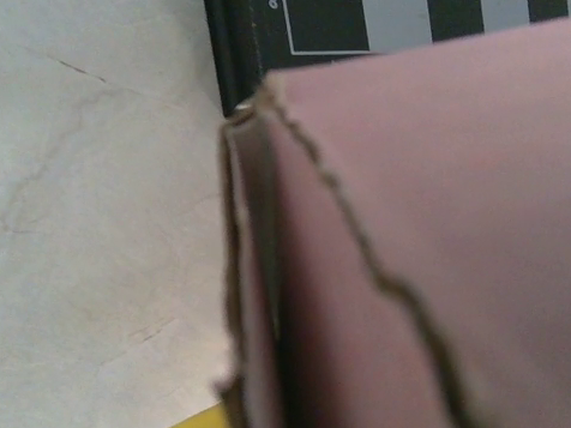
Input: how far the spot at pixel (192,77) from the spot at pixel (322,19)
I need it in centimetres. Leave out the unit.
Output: 6
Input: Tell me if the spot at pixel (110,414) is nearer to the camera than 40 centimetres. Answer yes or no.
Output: Yes.
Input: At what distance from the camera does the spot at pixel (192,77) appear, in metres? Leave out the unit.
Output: 0.21
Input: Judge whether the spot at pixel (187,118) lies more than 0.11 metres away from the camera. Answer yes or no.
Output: Yes.
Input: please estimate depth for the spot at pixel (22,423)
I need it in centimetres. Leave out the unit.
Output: 18
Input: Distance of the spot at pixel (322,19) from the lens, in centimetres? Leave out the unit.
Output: 20
